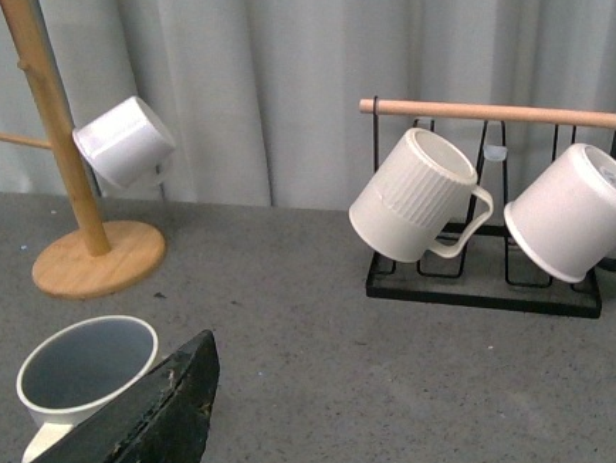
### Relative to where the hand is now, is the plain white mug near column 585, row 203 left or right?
Right

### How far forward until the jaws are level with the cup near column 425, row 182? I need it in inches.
13.6 inches

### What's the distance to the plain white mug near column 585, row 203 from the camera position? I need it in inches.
17.6 inches

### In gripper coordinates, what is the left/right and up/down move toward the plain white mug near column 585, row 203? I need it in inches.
Right: 5.6 inches, then down: 5.7 inches

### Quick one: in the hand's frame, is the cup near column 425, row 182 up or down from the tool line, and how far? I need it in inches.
Down: 5.5 inches

